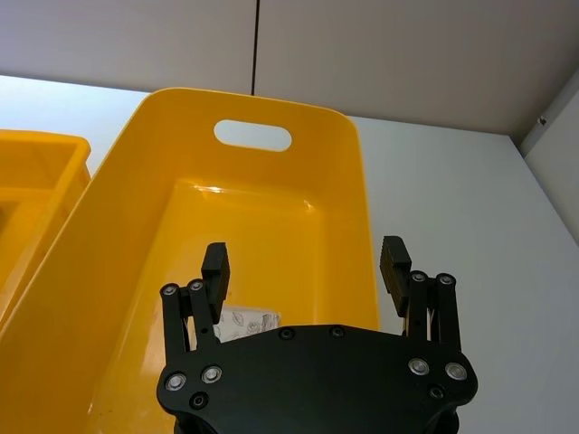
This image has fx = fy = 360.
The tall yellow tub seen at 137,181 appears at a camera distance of 313 mm.
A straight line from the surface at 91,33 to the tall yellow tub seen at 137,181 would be 292 mm long.
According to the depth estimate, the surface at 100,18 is 451 mm from the camera.
